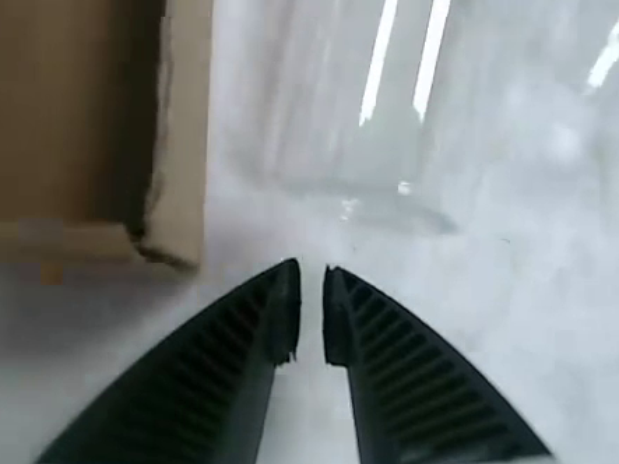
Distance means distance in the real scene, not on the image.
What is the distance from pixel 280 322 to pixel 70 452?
0.05 m

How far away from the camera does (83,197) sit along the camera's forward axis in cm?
16.9

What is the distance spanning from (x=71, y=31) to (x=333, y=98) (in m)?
0.08

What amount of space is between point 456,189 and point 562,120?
0.04 metres

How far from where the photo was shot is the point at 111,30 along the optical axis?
178 millimetres

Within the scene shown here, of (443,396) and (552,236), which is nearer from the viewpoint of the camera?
(443,396)

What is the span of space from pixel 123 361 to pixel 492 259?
4.23 inches

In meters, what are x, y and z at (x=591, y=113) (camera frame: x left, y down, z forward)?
(-0.084, -0.035, 0.183)

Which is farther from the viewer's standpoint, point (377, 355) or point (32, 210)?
point (32, 210)

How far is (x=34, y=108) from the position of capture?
175mm

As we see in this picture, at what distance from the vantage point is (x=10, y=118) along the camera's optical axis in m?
0.17

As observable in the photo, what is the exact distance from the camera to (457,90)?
17.9 cm

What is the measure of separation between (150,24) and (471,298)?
0.395ft

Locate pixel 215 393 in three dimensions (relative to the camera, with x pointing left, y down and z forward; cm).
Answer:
(1.5, 2.6, 10.3)

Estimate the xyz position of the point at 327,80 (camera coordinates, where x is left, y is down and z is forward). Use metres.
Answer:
(-0.005, -0.043, 0.178)

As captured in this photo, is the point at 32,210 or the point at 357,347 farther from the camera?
the point at 32,210

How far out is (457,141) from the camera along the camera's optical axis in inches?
7.05

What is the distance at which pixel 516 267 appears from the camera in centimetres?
18.7

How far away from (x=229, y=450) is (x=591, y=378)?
0.428 feet

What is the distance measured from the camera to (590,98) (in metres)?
0.18

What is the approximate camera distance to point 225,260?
0.568ft
